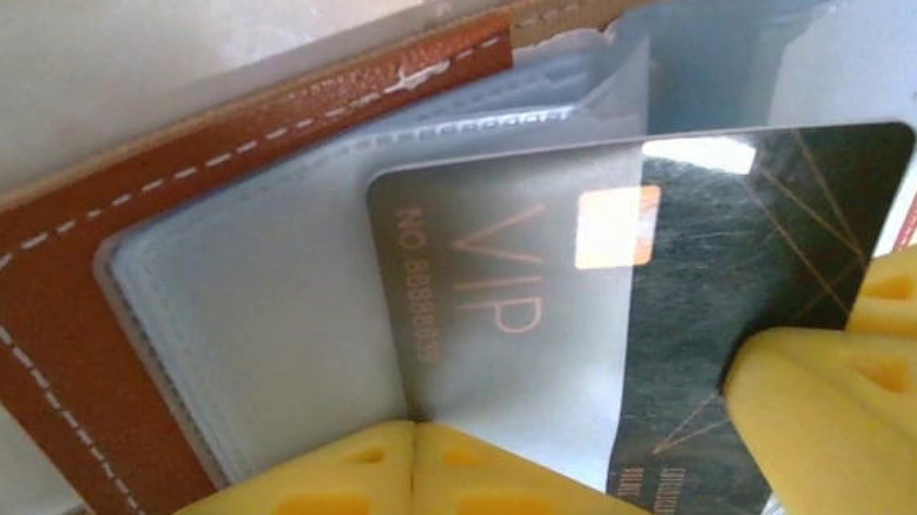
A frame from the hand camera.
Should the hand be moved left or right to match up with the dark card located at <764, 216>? Right
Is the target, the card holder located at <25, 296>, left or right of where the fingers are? Left
